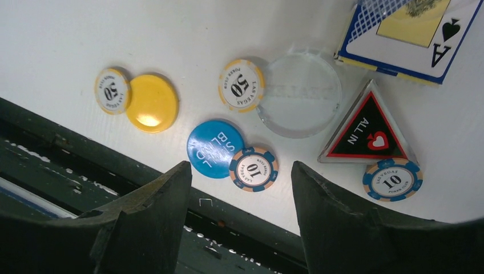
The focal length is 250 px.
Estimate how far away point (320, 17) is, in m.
0.173
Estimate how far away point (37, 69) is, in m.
0.230
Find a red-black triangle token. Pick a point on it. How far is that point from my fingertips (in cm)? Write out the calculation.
Where the fingertips would meet: at (241, 165), depth ≈ 14.9 cm
Red-black triangle token: at (367, 140), depth ≈ 17.9 cm
Forward = object depth − fingertip depth = 17.9 − 14.9 = 3.0 cm
Right of the fingertips ≈ 9.1 cm
Down from the fingertips ≈ -1.5 cm
Distance = √(forward² + right² + down²) = √(3.0² + 9.1² + (-1.5)²) = 9.7 cm
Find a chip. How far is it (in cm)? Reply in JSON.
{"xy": [394, 177], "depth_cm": 17.8}
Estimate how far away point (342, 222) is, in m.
0.075
